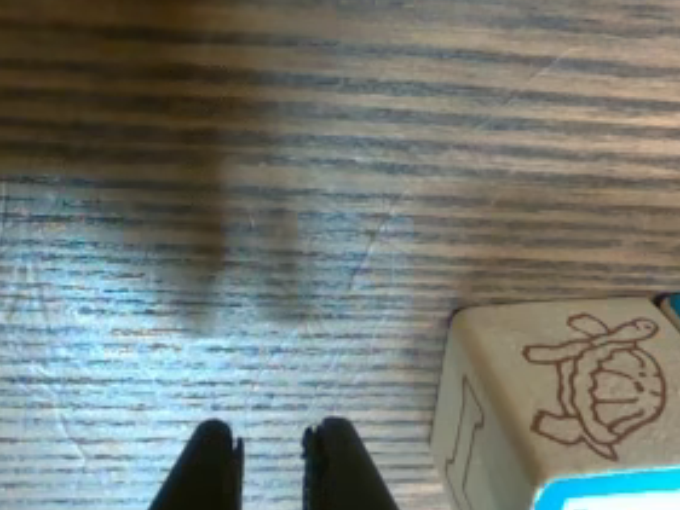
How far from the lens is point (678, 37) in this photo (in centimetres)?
9.7

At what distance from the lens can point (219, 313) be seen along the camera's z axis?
10.6 centimetres

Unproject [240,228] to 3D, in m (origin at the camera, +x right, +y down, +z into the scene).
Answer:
(-0.013, -0.003, 0.100)

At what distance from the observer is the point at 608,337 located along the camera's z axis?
0.362ft

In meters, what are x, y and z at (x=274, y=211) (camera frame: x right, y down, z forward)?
(-0.008, -0.006, 0.099)

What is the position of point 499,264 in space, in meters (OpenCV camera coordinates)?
(0.022, 0.001, 0.111)

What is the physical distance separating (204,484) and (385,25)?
0.053 meters

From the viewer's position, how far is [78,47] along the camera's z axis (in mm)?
83

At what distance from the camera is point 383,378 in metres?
0.119

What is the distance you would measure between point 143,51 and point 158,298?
34 mm

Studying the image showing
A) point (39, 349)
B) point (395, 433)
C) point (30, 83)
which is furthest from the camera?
point (395, 433)

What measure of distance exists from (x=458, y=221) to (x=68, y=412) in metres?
0.061

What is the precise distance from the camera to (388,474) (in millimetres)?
131

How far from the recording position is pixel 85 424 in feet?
0.372

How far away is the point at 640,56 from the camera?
0.097 metres

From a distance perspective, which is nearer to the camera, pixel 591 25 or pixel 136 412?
pixel 591 25

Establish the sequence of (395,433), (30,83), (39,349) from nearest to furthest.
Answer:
(30,83) < (39,349) < (395,433)

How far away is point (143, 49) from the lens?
84 millimetres

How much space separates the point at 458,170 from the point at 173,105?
0.037 m

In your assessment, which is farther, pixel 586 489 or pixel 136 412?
pixel 136 412

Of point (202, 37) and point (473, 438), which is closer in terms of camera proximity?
point (202, 37)

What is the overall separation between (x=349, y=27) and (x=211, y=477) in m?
0.050
